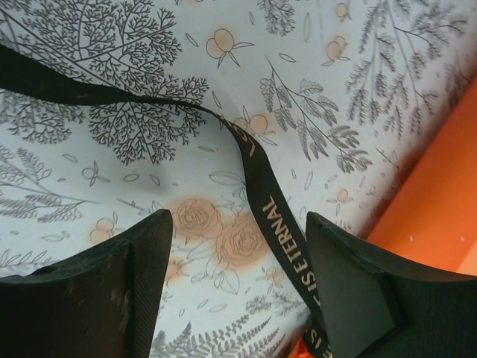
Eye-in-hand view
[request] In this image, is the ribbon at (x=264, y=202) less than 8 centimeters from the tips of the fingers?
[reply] yes
